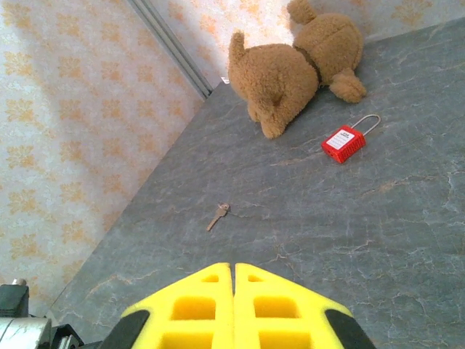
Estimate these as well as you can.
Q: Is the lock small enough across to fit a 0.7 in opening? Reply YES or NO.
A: NO
